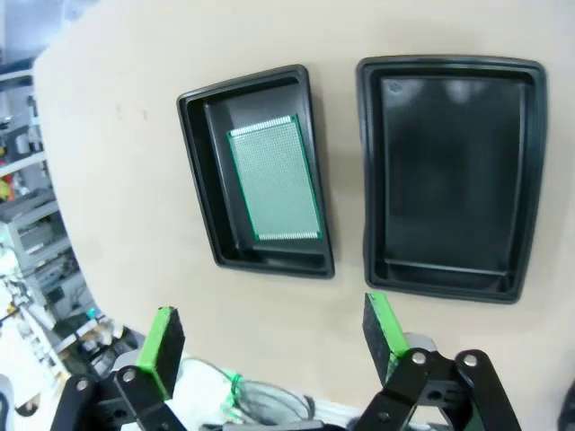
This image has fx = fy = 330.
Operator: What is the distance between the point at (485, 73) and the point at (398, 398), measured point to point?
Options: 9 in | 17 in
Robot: 9 in
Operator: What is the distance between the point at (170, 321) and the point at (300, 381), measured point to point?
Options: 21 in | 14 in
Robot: 14 in
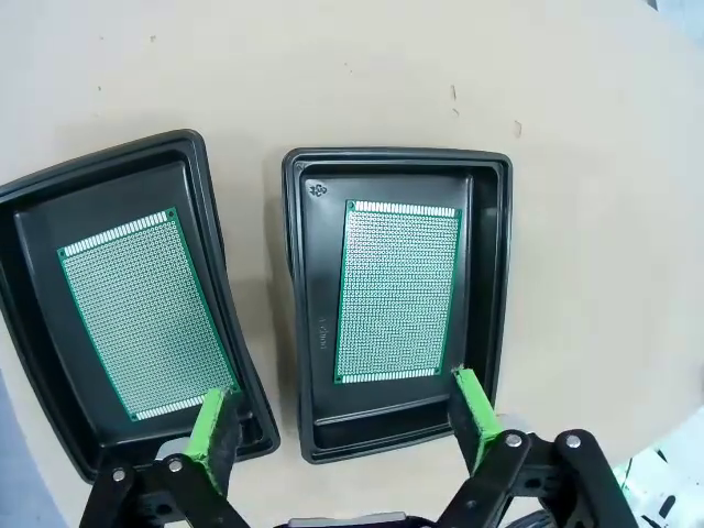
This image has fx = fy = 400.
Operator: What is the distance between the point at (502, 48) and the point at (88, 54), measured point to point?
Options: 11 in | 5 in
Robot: 11 in
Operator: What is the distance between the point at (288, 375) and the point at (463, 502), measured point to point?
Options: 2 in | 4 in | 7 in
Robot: 7 in
